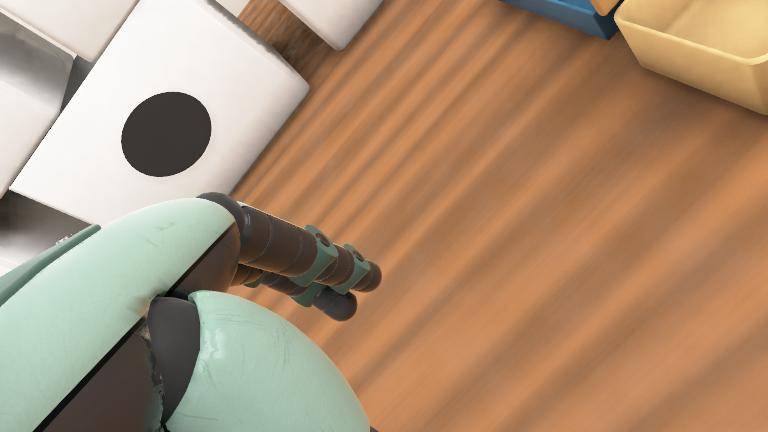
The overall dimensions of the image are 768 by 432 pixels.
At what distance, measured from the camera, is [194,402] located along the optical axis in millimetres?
71

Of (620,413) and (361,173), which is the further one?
(361,173)

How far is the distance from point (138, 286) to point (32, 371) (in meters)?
0.020

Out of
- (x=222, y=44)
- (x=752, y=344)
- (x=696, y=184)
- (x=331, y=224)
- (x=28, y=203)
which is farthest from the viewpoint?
(x=28, y=203)

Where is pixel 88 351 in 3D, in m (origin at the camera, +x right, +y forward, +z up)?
(-0.034, 0.061, -0.016)

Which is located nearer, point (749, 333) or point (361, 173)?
point (749, 333)

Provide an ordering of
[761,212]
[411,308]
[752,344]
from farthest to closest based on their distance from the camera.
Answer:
[411,308]
[761,212]
[752,344]

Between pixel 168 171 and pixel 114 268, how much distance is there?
61.3 cm

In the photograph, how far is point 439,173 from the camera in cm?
42.9

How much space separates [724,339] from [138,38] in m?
0.581

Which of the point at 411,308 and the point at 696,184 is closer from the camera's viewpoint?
the point at 696,184

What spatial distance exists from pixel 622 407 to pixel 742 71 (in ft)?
0.567

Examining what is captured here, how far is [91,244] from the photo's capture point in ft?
0.262

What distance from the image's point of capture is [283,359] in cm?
7.8

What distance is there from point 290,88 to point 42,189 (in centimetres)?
30.6

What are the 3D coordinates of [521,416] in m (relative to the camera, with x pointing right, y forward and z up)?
(0.077, 0.291, -0.112)

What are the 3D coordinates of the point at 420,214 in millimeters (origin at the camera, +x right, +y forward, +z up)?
(29, 423, 1)

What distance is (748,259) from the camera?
25.0cm

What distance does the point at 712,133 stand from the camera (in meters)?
0.290

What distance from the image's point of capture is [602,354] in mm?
277

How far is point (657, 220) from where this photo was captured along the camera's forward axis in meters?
0.289

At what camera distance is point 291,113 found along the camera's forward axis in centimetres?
67.0

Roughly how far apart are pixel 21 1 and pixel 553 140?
0.513 meters
